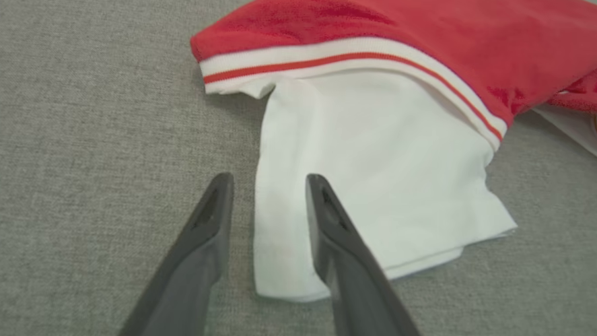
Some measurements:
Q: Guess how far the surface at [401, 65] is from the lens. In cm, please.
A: 15.9 cm.
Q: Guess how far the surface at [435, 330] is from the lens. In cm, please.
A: 13.2 cm.
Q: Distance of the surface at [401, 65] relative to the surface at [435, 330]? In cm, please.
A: 11.4 cm.
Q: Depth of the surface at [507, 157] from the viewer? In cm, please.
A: 19.4 cm.
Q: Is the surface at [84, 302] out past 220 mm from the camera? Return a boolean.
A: False
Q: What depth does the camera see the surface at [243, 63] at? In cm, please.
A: 14.6 cm.
